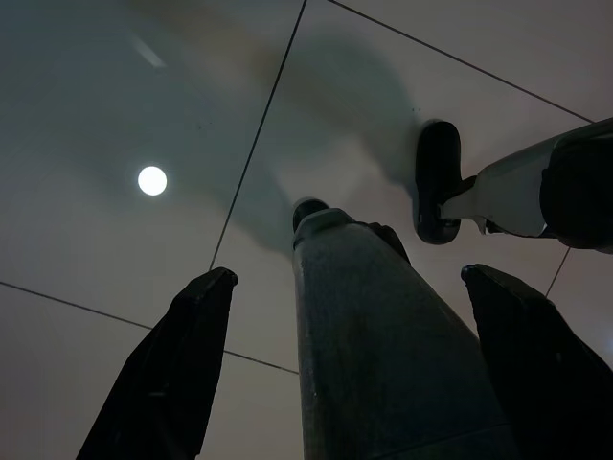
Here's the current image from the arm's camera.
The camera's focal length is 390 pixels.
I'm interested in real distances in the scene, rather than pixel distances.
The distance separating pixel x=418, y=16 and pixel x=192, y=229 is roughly 48.5 cm.
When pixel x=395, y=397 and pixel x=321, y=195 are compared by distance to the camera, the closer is pixel x=395, y=397.
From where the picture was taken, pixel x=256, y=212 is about 62.6 cm away.
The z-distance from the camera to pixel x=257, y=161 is 60.9 cm.
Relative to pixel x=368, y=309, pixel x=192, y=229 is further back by 47.9 cm.
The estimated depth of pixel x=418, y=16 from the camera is 59.5 cm.
